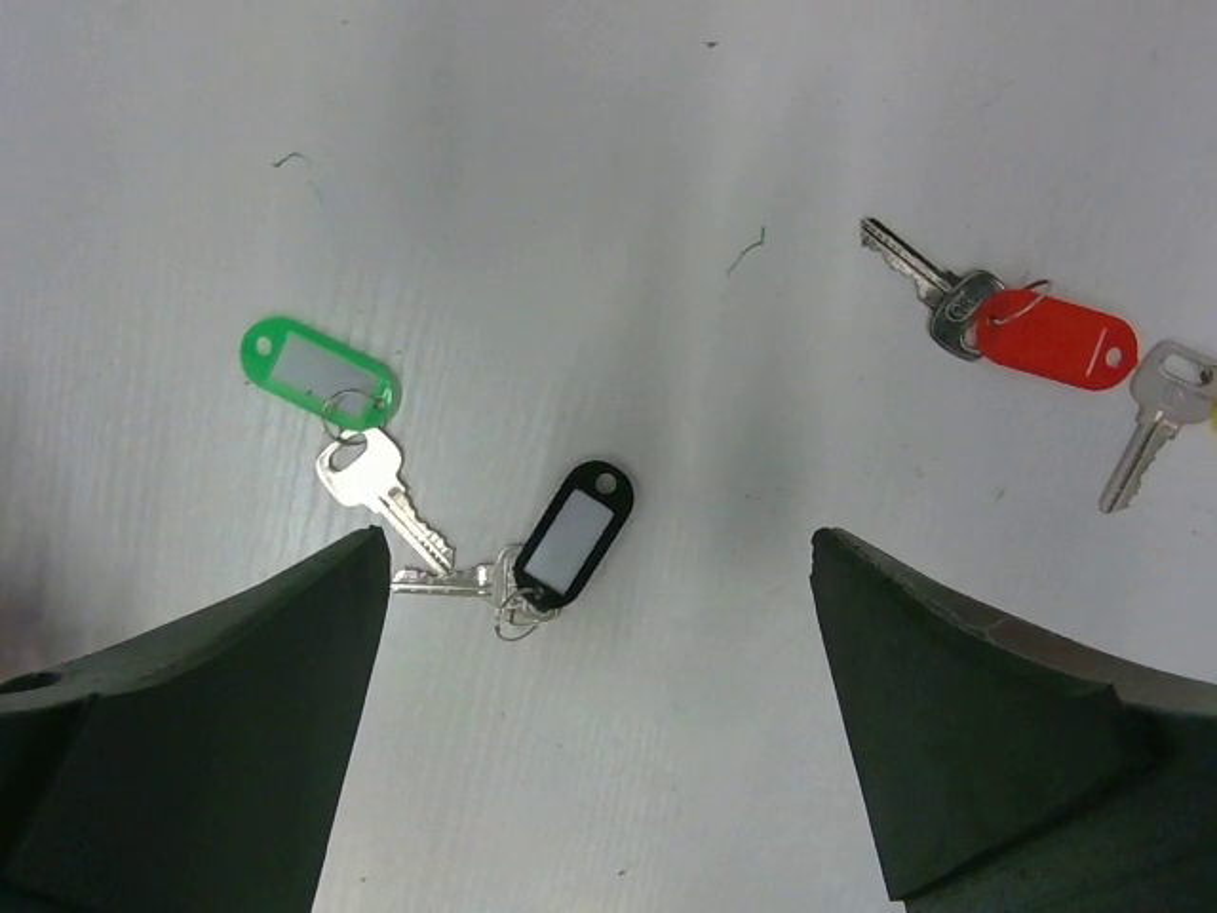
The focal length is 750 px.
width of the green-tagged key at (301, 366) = 23 millimetres.
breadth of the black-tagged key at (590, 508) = 22 millimetres.
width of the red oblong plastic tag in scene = 22 millimetres.
